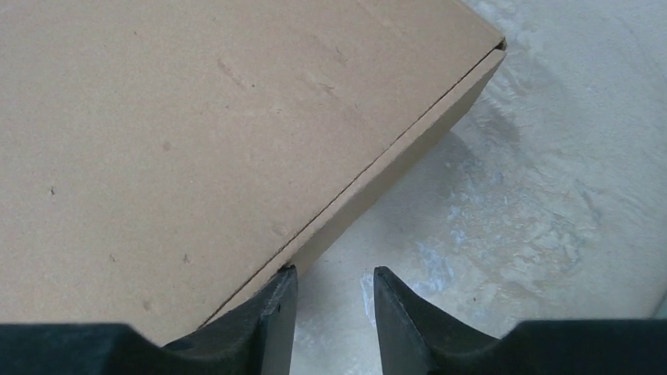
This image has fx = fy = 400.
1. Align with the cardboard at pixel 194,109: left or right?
left
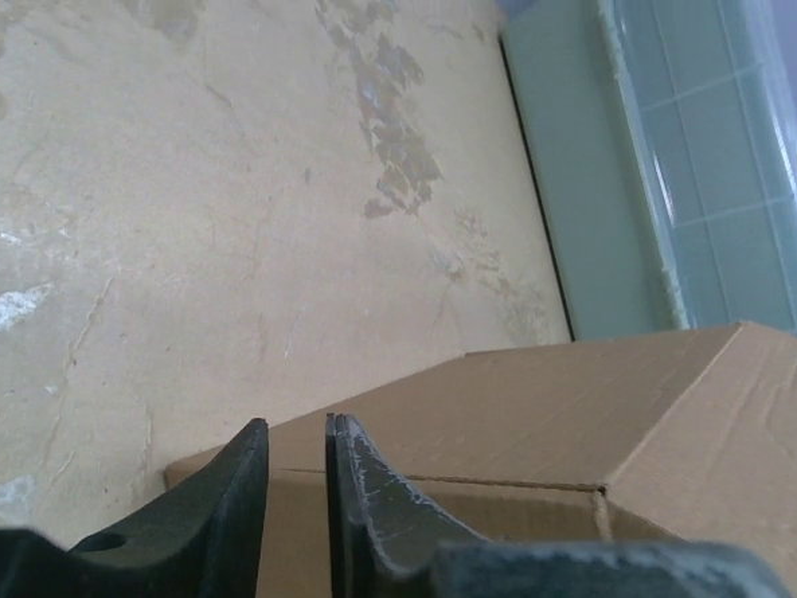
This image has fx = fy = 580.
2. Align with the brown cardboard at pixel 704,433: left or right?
right
